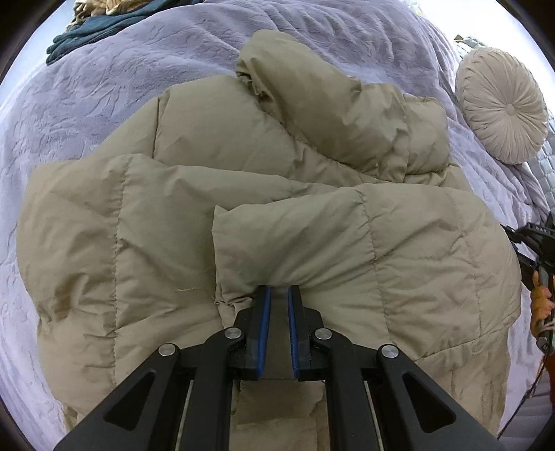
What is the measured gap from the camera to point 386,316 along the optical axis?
0.110 m

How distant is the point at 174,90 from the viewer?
110 mm

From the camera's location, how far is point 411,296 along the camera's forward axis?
0.356 feet

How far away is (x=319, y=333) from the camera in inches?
2.96

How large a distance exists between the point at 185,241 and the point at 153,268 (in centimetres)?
2.3

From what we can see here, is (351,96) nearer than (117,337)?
No

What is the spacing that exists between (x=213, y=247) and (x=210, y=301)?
30 millimetres

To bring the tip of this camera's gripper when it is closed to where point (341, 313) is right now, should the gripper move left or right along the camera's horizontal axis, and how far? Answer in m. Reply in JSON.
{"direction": "right", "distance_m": 0.034}

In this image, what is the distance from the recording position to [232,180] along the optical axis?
0.115 meters

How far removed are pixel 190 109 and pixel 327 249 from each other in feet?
0.393

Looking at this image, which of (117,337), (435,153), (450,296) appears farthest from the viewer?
(435,153)

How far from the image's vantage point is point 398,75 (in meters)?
0.315

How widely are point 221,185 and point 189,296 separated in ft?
0.205

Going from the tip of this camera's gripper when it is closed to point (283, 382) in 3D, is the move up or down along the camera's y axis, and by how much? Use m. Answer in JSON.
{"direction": "down", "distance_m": 0.044}

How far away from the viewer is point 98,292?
0.086 meters

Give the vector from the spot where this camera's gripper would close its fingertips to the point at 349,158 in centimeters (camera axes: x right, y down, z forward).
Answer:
(5.0, -9.2, 1.0)

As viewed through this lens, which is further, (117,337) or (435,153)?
(435,153)

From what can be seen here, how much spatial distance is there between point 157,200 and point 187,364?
8.3 centimetres

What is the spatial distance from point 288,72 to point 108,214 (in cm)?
14.3

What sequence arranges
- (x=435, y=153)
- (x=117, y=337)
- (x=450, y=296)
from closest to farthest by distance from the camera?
1. (x=117, y=337)
2. (x=450, y=296)
3. (x=435, y=153)

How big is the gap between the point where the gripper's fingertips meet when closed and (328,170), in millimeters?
88

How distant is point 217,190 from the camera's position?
0.366ft

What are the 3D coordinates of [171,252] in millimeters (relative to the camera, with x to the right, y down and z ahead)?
(-56, 8, 101)

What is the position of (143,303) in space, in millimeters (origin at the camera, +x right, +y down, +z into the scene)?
(-71, 34, 92)

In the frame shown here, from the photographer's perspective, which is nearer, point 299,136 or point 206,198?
point 206,198

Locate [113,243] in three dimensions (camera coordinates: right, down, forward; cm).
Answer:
(-9.3, 0.3, 9.4)

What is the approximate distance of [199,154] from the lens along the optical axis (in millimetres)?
112
